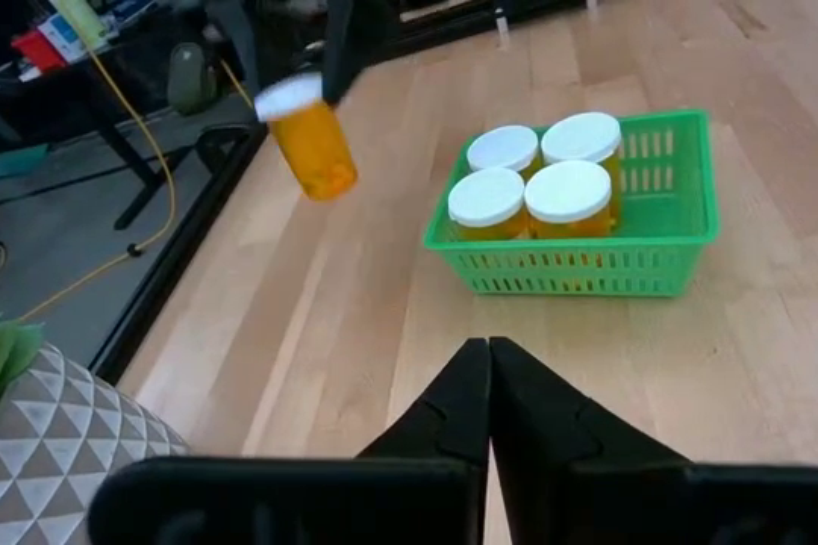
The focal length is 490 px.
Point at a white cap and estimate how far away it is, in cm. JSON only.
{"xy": [570, 188], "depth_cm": 26.1}
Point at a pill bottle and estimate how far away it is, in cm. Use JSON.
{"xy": [294, 111], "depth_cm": 28.1}
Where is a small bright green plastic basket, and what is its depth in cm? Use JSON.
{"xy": [633, 264], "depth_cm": 25.3}
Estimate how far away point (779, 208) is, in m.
0.292
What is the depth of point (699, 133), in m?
0.283
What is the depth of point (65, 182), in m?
3.349
